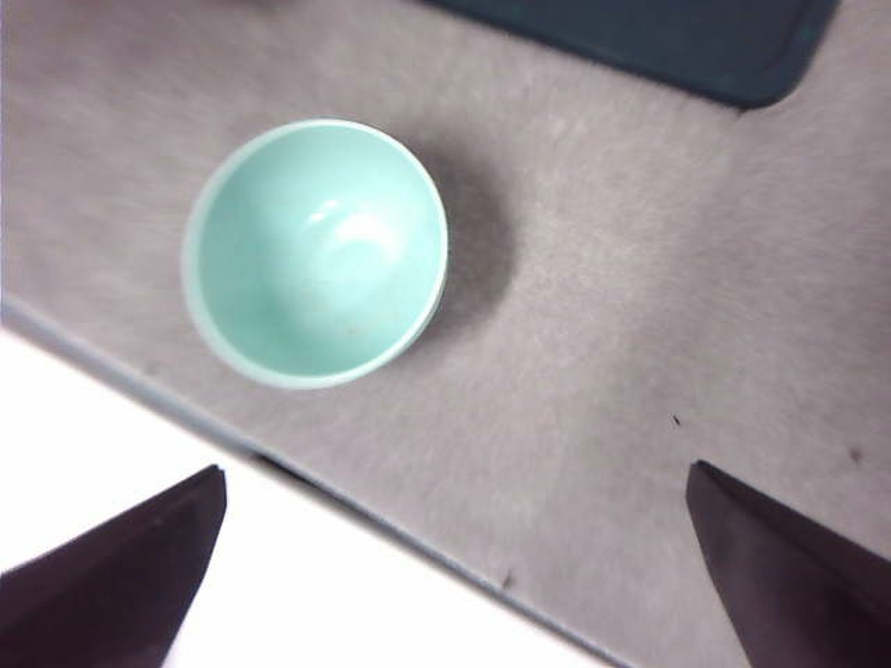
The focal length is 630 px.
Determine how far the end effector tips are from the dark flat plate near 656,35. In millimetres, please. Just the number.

273

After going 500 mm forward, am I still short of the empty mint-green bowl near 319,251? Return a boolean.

False

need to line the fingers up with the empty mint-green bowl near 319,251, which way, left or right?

left

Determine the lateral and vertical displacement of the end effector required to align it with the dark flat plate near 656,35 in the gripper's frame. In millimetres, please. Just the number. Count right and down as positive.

(97, -96)

